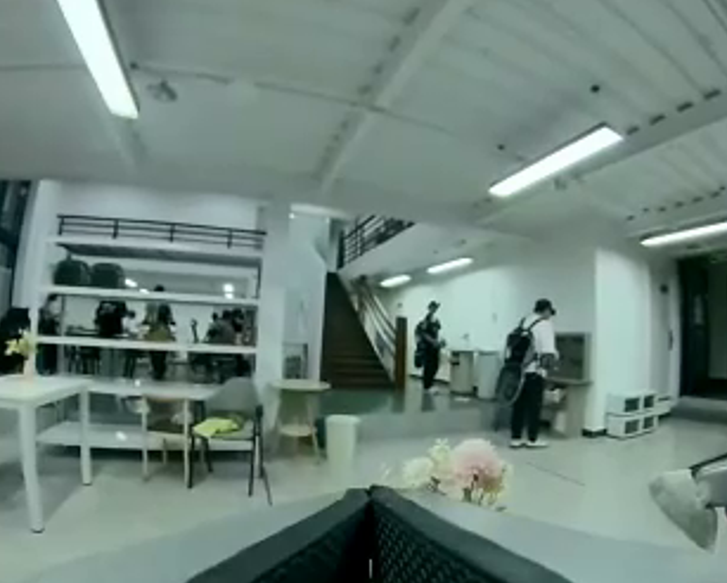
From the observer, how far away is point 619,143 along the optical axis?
2.54 metres

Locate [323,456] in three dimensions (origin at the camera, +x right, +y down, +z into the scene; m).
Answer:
(-0.362, 1.486, 3.024)

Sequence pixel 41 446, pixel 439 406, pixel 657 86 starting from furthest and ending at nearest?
pixel 439 406
pixel 41 446
pixel 657 86

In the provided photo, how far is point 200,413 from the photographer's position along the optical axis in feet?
8.02

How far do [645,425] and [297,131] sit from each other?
5316 mm

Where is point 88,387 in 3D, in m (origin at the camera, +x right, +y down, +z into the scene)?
(-1.917, 0.649, 2.076)

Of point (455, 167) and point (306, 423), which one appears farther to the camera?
point (455, 167)

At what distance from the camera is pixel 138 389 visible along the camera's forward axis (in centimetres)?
238.1

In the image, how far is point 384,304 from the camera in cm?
575.8

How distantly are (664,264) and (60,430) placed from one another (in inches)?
310.72

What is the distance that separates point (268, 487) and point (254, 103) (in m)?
2.82

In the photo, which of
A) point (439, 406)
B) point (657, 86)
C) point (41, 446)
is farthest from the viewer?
point (439, 406)

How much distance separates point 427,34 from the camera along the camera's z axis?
1.61 m

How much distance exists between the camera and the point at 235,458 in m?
2.78

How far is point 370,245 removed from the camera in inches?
219.09

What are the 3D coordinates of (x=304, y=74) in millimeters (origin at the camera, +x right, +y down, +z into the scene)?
(-388, -1453, 2194)

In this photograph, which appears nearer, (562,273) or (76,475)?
(76,475)

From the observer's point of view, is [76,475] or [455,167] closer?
[76,475]

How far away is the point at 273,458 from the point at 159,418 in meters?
1.04

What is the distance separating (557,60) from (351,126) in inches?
59.43

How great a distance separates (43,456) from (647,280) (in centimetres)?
723.1

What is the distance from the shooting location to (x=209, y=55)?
1956 mm

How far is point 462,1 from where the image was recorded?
1378 millimetres
